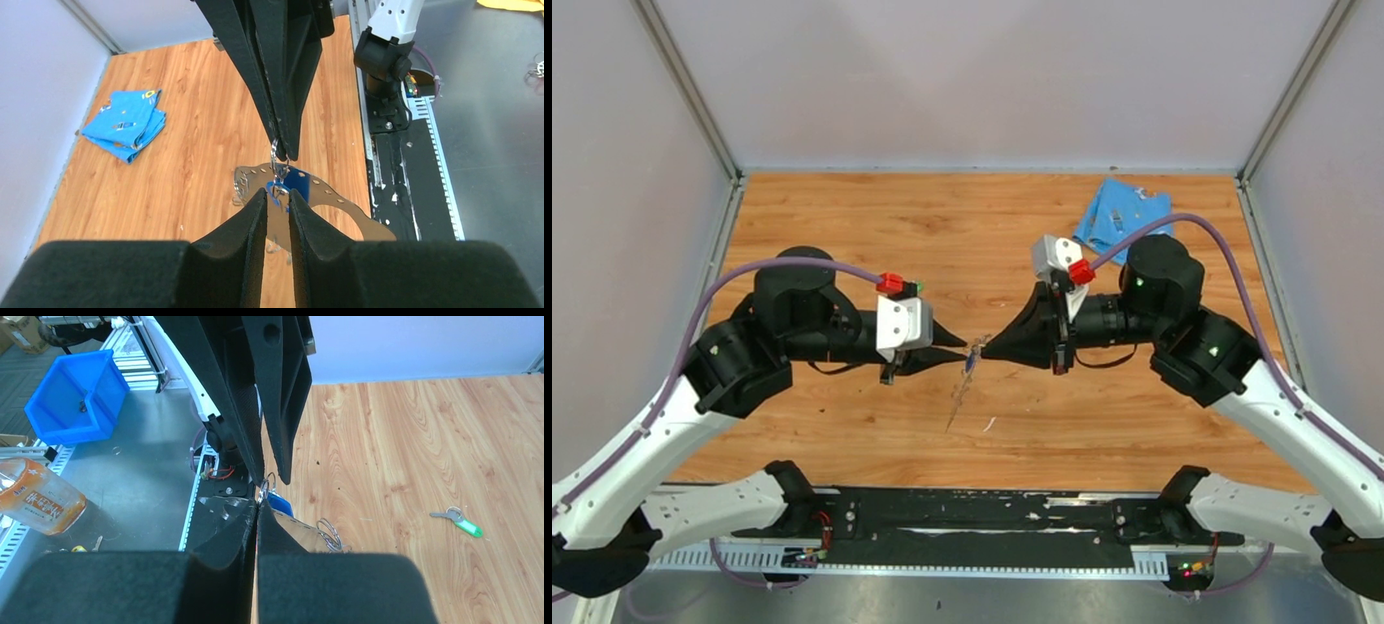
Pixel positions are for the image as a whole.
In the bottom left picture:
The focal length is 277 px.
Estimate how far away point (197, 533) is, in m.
0.523
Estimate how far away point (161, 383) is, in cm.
78.8
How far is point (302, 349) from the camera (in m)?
0.159
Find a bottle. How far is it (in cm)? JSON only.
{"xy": [39, 498], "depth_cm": 47.8}
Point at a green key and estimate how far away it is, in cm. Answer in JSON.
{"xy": [463, 523], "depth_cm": 48.1}
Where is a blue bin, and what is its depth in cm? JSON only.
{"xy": [77, 396], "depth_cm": 75.5}
